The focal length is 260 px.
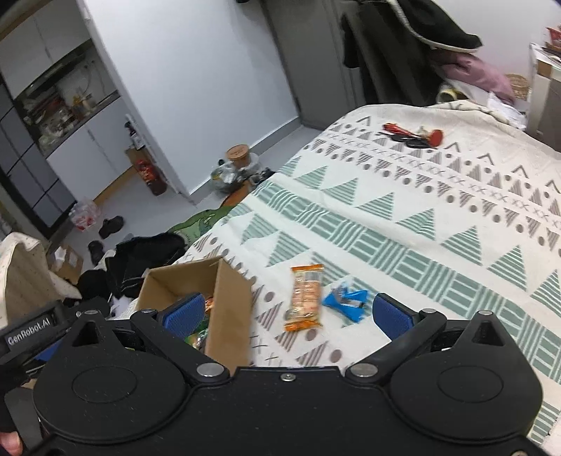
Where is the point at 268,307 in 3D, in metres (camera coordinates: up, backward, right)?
(-0.109, -0.366, -0.027)

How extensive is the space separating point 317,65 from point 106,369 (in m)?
1.54

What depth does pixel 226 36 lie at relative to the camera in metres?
1.09

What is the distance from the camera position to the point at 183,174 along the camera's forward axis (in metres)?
1.32

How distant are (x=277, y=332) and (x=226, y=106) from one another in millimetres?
1310

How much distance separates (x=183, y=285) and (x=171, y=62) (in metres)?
1.16

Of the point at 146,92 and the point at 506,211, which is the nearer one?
the point at 506,211

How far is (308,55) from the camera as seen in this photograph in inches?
48.09

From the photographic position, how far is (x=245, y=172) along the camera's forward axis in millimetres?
1366

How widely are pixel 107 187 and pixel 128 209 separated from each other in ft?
2.05

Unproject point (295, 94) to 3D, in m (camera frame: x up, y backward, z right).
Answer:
(0.887, -1.539, 0.052)

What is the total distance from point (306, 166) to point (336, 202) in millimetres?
143

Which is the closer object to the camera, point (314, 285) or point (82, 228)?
point (314, 285)

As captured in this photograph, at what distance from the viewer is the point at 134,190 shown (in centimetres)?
184.7

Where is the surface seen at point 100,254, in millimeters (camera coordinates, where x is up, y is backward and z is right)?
(-152, -1363, -1198)

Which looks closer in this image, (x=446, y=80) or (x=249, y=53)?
(x=446, y=80)

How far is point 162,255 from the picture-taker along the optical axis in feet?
3.21

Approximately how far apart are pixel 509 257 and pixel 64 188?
3214 millimetres

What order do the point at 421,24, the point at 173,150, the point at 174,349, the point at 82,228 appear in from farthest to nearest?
the point at 82,228
the point at 173,150
the point at 421,24
the point at 174,349

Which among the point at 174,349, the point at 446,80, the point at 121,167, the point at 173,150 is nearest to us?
the point at 174,349

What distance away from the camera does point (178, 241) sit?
110.1 centimetres

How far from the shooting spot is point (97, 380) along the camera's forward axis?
4.2cm

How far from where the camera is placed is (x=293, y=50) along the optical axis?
1.26 metres
